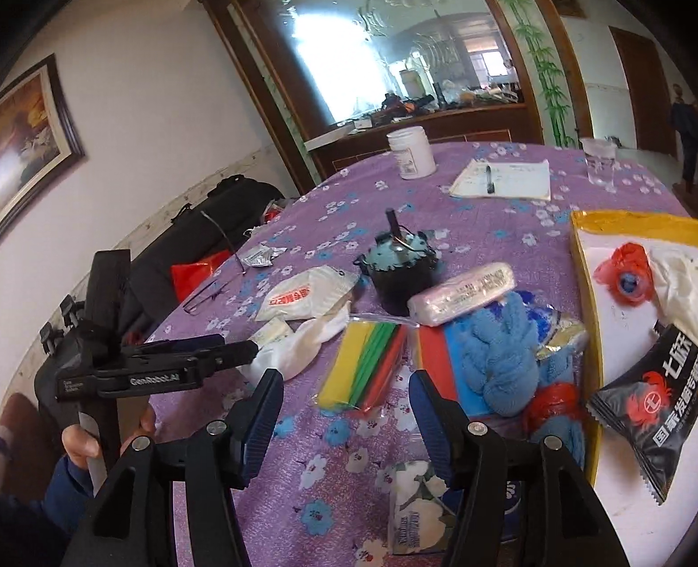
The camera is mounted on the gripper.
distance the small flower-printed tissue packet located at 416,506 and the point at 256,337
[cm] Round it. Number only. 21
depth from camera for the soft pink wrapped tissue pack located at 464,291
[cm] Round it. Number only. 18
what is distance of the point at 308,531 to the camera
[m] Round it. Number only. 0.11
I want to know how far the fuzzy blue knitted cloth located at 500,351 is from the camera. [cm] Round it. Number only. 11
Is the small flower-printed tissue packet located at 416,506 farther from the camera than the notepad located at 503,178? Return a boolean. false
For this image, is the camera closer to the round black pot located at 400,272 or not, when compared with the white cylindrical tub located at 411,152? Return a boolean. true
